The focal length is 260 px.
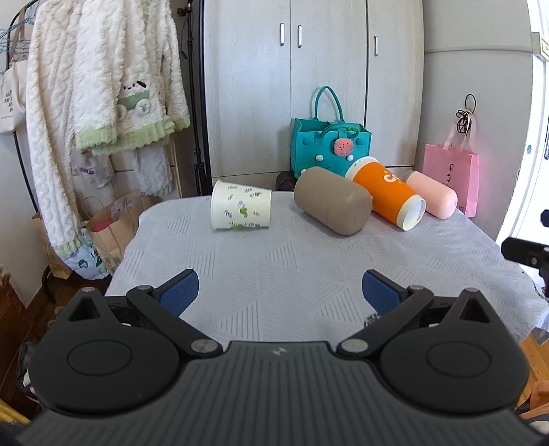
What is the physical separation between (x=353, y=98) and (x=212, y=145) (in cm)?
64.8

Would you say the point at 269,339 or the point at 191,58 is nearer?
the point at 269,339

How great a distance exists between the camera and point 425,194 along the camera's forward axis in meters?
0.412

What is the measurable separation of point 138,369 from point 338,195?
1.059 feet

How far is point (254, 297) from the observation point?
25.9 centimetres

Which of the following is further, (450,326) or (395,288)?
(395,288)

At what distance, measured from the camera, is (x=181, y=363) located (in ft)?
0.170

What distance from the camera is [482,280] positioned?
0.259 m

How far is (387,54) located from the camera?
3.091ft

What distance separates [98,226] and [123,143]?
1.604 ft

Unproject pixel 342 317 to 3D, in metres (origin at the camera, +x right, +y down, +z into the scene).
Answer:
(0.065, 0.106, 0.235)

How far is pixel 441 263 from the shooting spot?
29.8 cm

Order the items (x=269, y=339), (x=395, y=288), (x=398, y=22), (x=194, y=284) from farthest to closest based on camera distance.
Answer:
(x=398, y=22) > (x=269, y=339) > (x=194, y=284) > (x=395, y=288)

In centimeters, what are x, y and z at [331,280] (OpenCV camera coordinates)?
(6.2, 8.0, 28.3)

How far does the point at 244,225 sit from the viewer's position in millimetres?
359

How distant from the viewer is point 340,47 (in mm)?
905

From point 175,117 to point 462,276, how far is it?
0.965m

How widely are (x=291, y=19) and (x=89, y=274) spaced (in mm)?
1427

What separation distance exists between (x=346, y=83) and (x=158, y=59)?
0.765m

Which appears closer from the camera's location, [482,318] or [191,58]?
[482,318]

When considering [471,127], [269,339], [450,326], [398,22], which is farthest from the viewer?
[398,22]

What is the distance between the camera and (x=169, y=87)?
2.661 ft

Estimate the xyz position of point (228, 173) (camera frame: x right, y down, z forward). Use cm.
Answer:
(-20.9, -16.2, 107.8)
